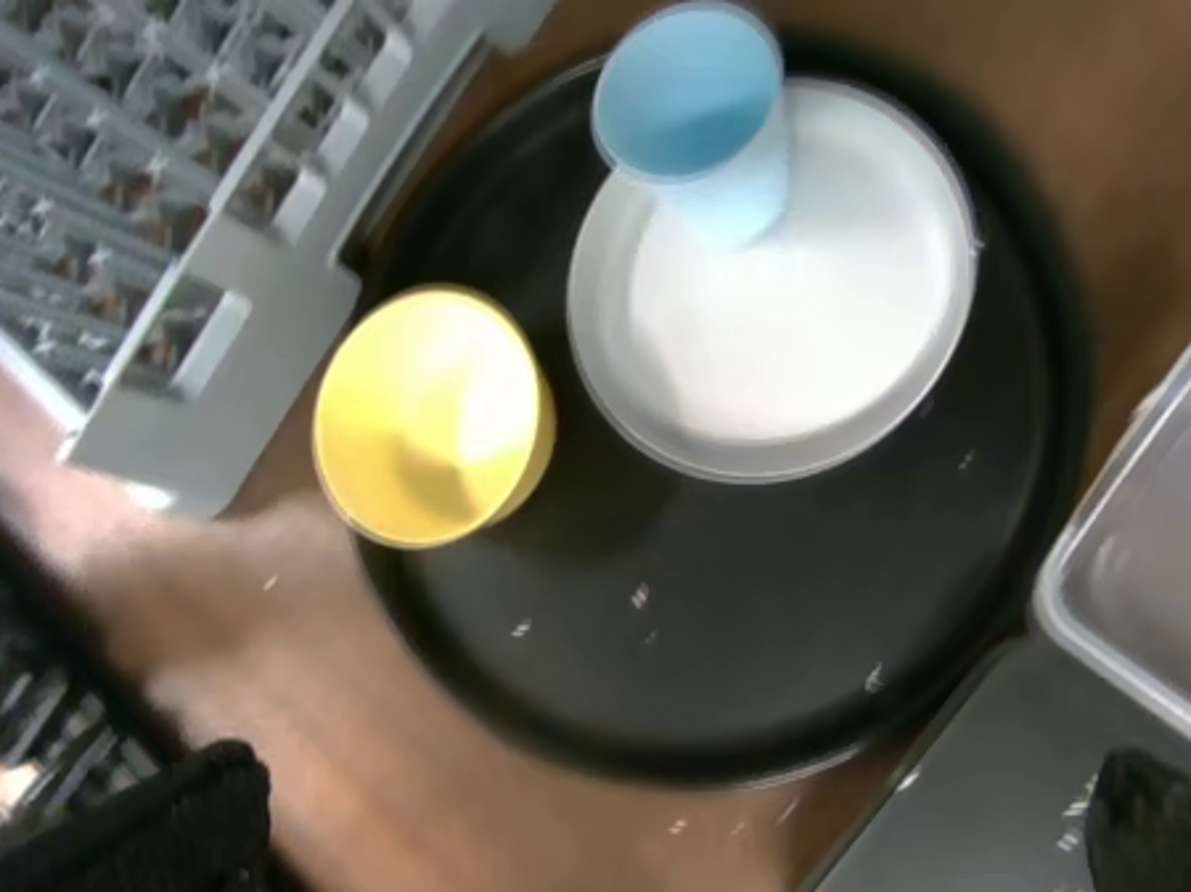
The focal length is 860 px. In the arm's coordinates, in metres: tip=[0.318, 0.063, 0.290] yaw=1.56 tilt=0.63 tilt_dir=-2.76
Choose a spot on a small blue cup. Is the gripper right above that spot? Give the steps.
Small blue cup: pixel (689, 120)
Spot straight below the gripper: (856, 651)
Gap right in the image: about -0.061 m
Gap up in the image: about 0.229 m
Image right, in the arm's axes = (cos(yaw), sin(yaw)) = (cos(1.56), sin(1.56)) = (0.011, 1.000)
Image up, in the arm's axes = (-sin(yaw), cos(yaw)) = (-1.000, 0.011)
Move = gap right * image right + gap up * image up = -0.061 * (0.011, 1.000) + 0.229 * (-1.000, 0.011) = (-0.230, -0.058) m
Goal = tip + move = (0.318, 0.063) + (-0.230, -0.058) = (0.088, 0.005) m
Length of the move = sqrt((-0.230)^2 + (-0.058)^2) = 0.237 m
Lined up (within 0.02 m)? 0.237 >= 0.02, so no
